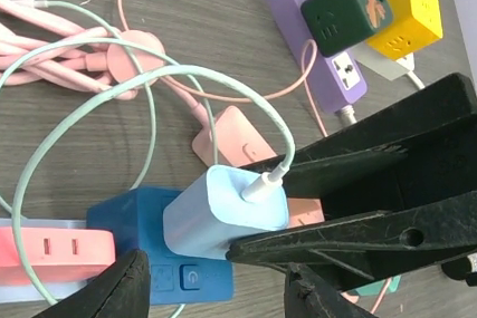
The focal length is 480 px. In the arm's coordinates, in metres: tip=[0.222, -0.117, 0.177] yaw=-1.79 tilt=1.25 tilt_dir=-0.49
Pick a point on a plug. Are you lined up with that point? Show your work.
Plug: pixel (416, 28)
Where the gripper would land, going straight down: (32, 305)
Gap right in the image ≈ 0.327 m
Gap up in the image ≈ 0.290 m
Image right, in the arm's axes = (cos(yaw), sin(yaw)) = (cos(-1.79), sin(-1.79)) = (-0.217, -0.976)
Image up, in the arm's axes = (-sin(yaw), cos(yaw)) = (0.976, -0.217)
Move = gap right · image right + gap up · image up = 0.327 · (-0.217, -0.976) + 0.290 · (0.976, -0.217) = (0.212, -0.382) m
Target = tip + move = (0.222, -0.117) + (0.212, -0.382) = (0.434, -0.499) m
Length of the move = √(0.212² + (-0.382)²) = 0.437 m
Lined up (within 0.02 m)? 0.437 ≥ 0.02, so no
